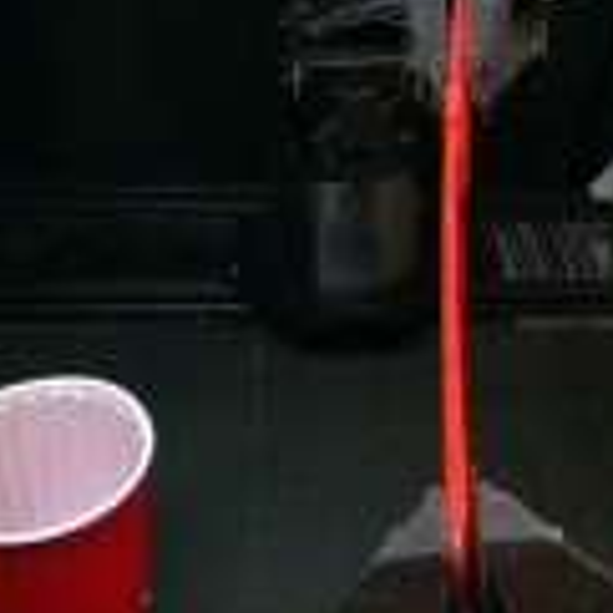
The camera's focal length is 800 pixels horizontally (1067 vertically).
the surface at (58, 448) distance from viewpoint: 46cm.
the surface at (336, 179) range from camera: 71cm.
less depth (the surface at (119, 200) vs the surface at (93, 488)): The surface at (93, 488).
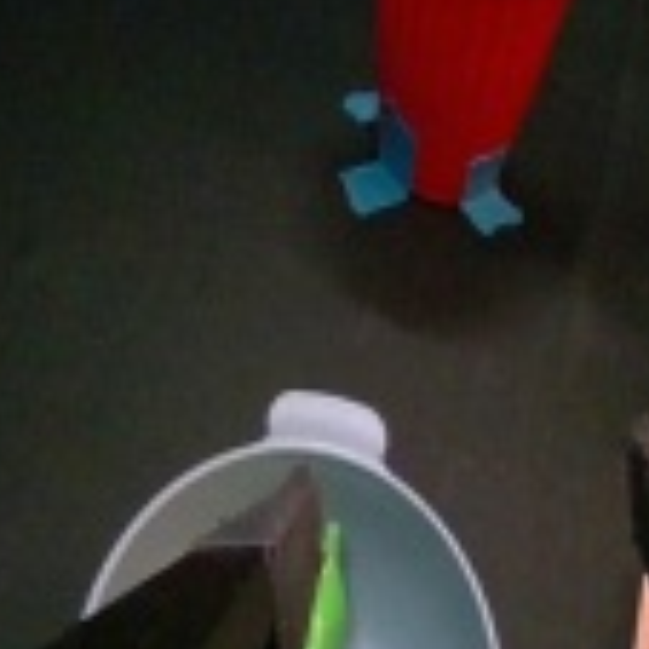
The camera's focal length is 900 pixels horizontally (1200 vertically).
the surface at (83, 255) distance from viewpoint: 42cm.
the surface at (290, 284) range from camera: 43cm.
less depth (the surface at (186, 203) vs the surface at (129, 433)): The surface at (129, 433).
